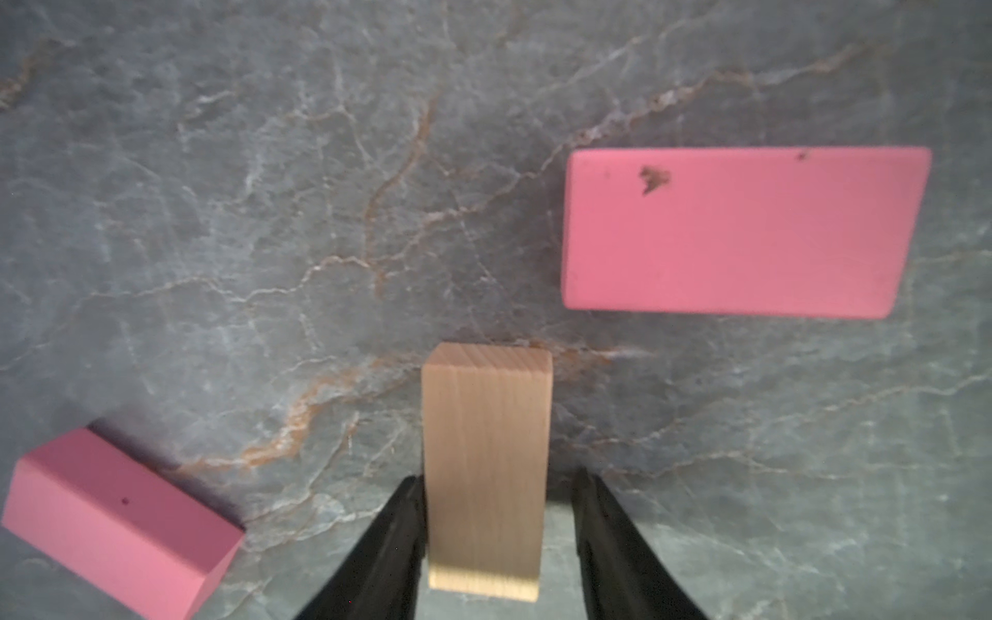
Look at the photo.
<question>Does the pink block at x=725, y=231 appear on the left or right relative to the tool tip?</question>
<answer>Right</answer>
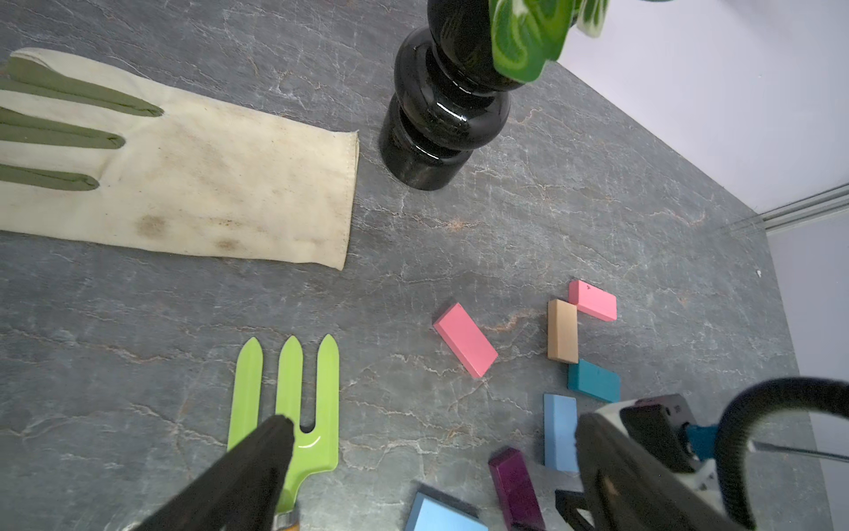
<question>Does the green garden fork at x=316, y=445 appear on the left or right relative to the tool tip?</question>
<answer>Left</answer>
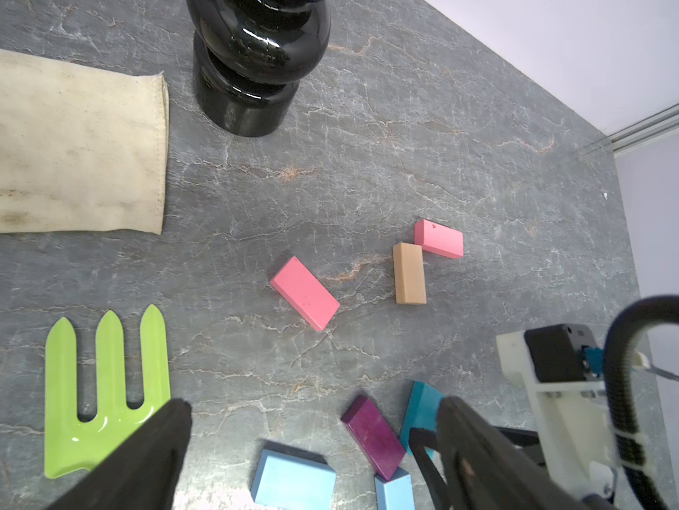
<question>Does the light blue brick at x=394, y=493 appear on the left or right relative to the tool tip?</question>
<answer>Right</answer>
